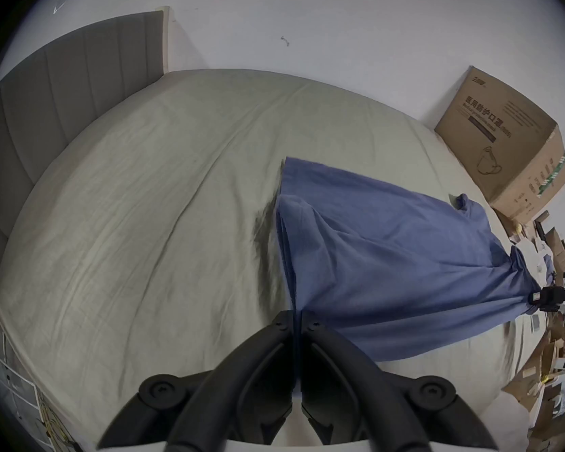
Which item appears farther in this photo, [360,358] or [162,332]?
[162,332]

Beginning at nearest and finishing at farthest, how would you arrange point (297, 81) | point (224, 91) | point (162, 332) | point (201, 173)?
point (162, 332), point (201, 173), point (224, 91), point (297, 81)

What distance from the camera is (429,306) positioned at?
7.22 inches

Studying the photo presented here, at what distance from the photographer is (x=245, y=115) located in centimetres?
39.0

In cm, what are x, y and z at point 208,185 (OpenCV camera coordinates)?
(-10.4, -5.7, 25.7)

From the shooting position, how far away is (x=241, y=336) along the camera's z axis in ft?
0.534

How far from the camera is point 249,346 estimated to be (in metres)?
0.071

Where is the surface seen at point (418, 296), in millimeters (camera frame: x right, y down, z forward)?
(166, 87, 186)

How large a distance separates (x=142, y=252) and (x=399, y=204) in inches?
14.89

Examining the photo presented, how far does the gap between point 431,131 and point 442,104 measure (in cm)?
20.3

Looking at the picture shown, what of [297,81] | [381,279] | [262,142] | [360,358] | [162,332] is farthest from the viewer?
[297,81]

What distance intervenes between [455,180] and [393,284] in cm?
54.5

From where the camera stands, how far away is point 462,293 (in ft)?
0.645

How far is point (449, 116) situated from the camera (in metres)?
0.672

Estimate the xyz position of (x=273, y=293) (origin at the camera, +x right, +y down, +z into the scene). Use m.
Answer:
(-0.010, 0.070, 0.190)

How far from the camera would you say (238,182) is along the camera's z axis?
0.268m

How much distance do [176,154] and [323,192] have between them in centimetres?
25.6

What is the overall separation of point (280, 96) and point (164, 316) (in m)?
0.603

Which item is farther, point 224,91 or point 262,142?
point 224,91

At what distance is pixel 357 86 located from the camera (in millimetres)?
731

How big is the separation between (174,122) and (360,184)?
0.409m

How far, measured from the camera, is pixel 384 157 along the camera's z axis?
1.272 feet

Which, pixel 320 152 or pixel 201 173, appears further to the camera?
pixel 320 152
